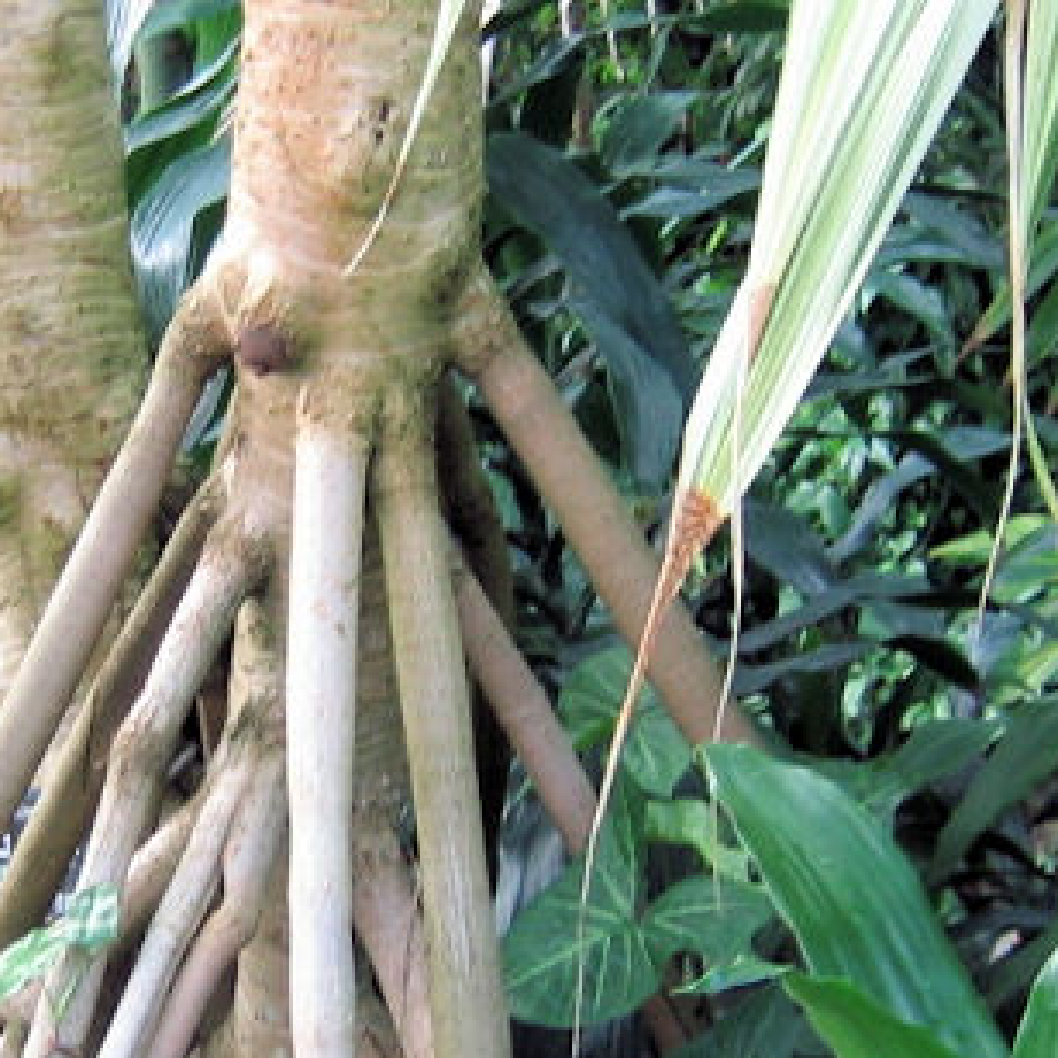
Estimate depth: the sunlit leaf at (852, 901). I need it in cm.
about 251.3 cm
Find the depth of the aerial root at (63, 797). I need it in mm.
about 2886 mm
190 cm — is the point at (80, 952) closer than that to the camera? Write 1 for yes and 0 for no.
0
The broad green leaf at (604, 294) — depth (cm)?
about 312.9 cm
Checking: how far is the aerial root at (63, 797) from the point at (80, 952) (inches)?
about 9.1 in
